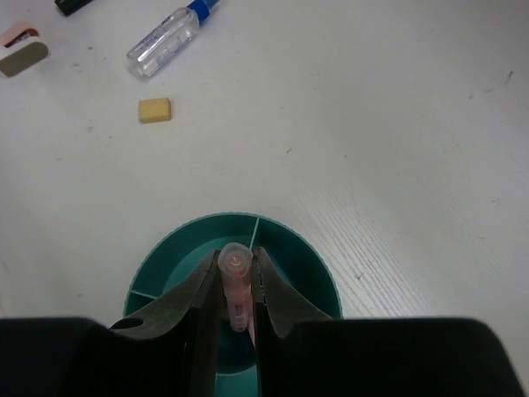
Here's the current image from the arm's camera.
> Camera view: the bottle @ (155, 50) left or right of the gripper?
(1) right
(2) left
(2) left
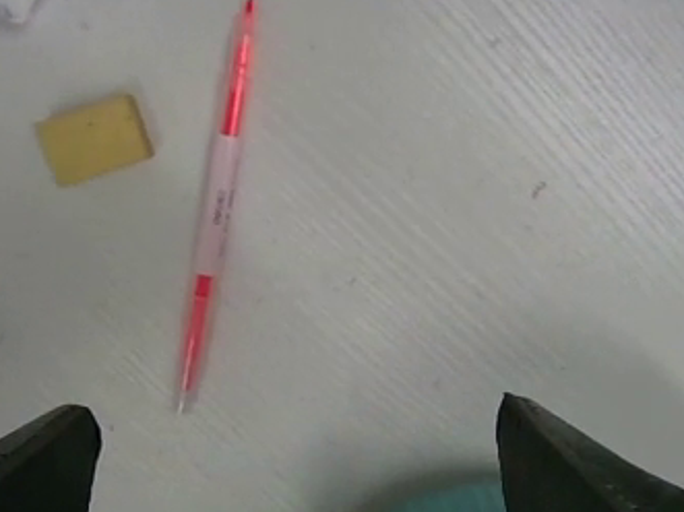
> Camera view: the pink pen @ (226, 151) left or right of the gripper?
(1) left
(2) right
(1) left
